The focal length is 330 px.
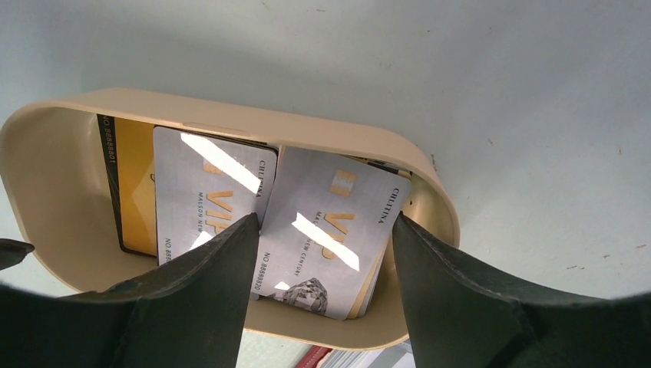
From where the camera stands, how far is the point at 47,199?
0.162 m

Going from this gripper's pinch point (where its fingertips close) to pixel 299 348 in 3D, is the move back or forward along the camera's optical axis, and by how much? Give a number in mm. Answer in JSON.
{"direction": "forward", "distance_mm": 77}

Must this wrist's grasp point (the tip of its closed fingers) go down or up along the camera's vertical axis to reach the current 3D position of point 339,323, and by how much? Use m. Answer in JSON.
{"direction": "down", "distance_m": 0.054}

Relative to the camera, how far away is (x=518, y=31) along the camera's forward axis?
0.432 ft

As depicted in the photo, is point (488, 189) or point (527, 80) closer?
point (527, 80)

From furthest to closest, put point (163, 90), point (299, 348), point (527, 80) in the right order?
point (299, 348) > point (163, 90) > point (527, 80)

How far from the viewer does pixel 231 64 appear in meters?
0.150

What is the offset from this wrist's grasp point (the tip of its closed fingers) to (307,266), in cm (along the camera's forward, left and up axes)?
(1.0, 0.8, -2.3)

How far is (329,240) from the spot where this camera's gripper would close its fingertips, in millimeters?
9

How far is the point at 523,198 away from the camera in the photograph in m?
0.161

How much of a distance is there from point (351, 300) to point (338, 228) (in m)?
0.042

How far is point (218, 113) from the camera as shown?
5.40 inches

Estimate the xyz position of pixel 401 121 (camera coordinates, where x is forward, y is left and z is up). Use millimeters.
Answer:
(152, -34, 29)

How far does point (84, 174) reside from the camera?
6.73 inches

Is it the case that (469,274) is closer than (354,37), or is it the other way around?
(469,274)

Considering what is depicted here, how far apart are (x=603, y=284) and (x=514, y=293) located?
160 millimetres

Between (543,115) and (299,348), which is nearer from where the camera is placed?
(543,115)

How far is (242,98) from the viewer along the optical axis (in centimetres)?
15.6

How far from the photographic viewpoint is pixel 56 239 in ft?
0.541

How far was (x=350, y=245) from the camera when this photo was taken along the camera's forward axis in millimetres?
150

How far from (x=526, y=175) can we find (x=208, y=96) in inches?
6.14

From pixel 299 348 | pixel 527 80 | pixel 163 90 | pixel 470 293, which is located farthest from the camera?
pixel 299 348

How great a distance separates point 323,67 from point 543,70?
0.092 metres

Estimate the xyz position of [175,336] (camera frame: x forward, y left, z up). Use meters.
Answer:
(0.067, 0.031, -0.031)

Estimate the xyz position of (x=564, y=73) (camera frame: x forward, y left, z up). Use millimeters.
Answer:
(136, -98, 46)

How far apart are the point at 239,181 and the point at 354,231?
0.055 meters

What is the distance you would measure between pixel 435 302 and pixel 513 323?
0.038 m
